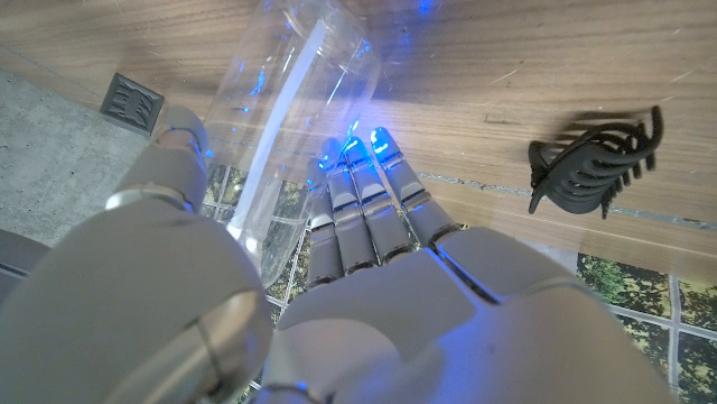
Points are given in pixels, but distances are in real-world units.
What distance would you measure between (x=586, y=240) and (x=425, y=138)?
0.331 m

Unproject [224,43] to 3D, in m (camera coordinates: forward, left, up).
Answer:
(0.186, 0.095, 0.112)

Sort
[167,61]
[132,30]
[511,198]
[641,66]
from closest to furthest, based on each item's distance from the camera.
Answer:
[641,66]
[132,30]
[167,61]
[511,198]

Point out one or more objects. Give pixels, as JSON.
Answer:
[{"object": "bottle", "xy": [280, 134]}]

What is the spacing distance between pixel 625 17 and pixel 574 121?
6.9 centimetres

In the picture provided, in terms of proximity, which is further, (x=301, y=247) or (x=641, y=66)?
(x=301, y=247)

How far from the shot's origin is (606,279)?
0.431m

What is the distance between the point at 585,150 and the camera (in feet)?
0.453

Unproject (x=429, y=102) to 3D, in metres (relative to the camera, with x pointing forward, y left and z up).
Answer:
(0.178, -0.055, 0.068)

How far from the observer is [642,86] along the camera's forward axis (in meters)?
0.120

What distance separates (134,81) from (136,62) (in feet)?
0.229

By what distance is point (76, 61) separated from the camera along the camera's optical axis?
1.023 ft

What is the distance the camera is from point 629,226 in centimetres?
27.5

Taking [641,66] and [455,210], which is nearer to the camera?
[641,66]

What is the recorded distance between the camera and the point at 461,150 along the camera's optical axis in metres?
0.231

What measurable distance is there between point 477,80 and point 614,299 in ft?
1.657

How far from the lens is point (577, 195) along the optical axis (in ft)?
0.567

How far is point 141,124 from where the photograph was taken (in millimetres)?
331
